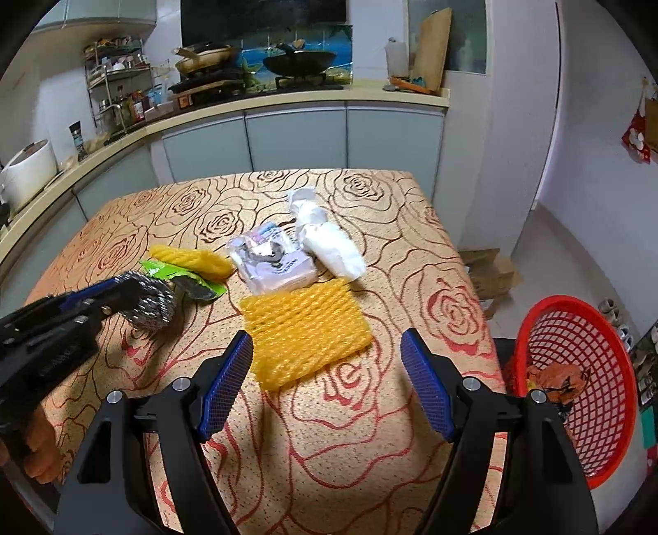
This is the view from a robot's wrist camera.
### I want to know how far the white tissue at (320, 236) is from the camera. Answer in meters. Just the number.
0.188

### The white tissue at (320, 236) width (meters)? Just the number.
0.031

